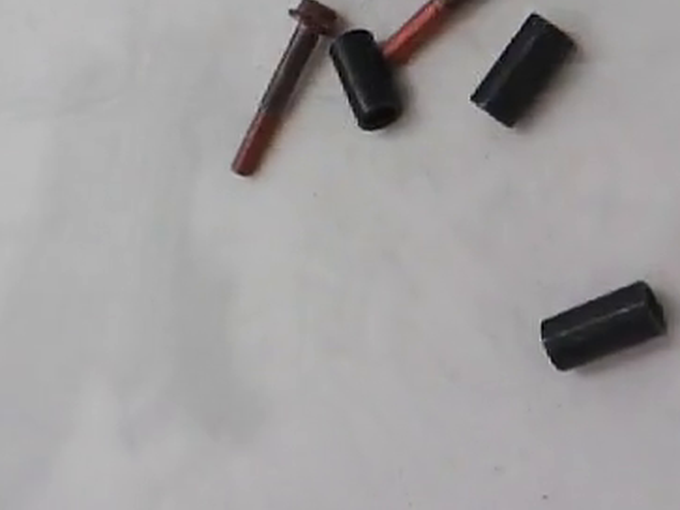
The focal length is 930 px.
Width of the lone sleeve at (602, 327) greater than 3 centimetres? No
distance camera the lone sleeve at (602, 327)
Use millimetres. Its depth is about 279 millimetres.
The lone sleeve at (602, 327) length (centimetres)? Probably 3.6 centimetres.
